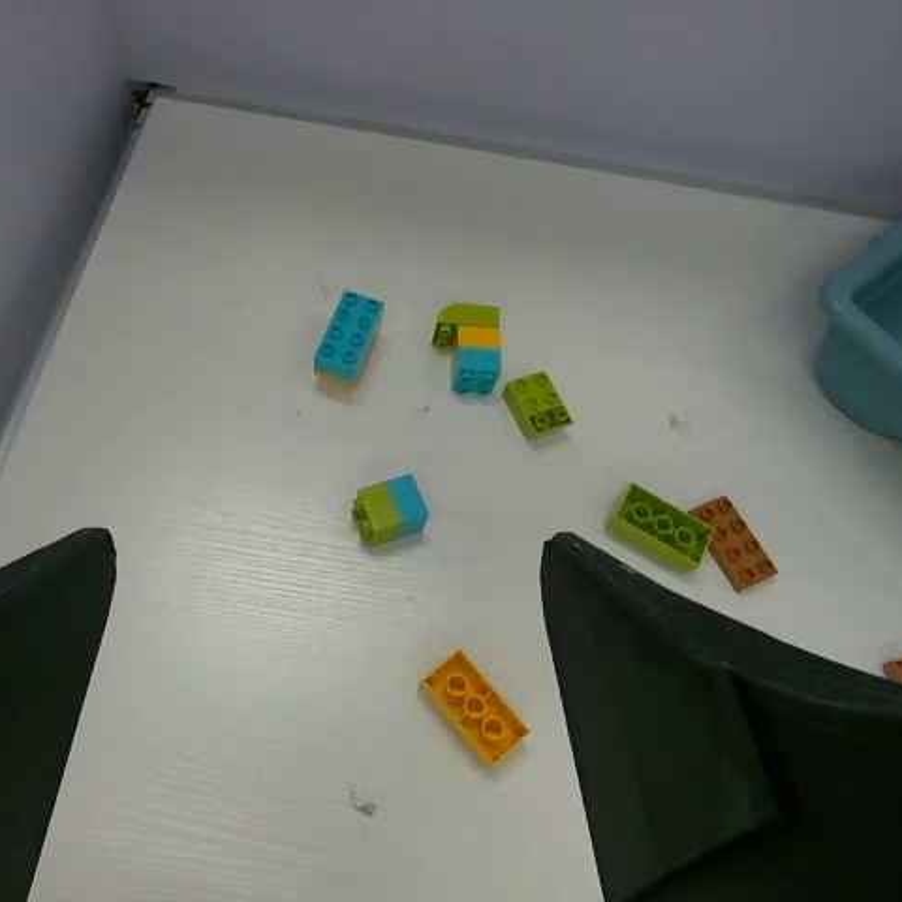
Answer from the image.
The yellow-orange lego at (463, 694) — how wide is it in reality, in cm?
3.0 cm
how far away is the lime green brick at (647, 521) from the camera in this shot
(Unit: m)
0.493 m
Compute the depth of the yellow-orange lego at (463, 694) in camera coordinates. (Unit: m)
0.437 m
